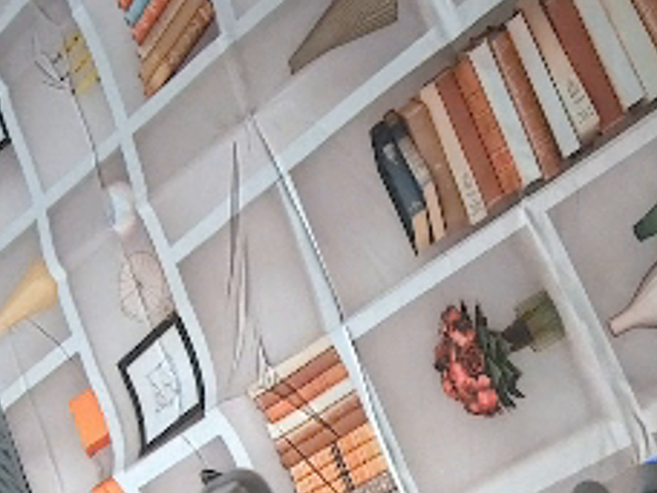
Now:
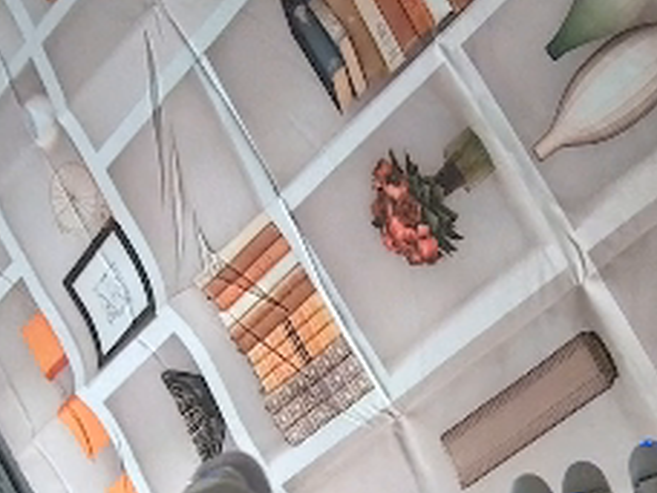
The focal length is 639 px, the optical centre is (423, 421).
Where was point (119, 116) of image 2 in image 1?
[197, 217]
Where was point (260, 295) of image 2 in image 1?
[311, 415]
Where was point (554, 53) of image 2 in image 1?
[641, 234]
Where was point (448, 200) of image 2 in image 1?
[513, 357]
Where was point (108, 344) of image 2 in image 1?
[152, 433]
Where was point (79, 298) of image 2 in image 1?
[131, 382]
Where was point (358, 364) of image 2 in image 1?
out of view
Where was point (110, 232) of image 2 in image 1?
[172, 325]
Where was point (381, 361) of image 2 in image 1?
out of view
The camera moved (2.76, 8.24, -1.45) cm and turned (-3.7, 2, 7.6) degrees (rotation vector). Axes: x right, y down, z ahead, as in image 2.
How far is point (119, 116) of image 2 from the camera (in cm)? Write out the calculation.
In image 1: (197, 217)
Lens distortion: small, but non-square pixels can throw off triangulation
Depth by eye ≈ 64.6 cm
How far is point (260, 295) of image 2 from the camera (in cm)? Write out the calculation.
In image 1: (311, 415)
Lens distortion: small, but non-square pixels can throw off triangulation
Depth by eye ≈ 61.9 cm
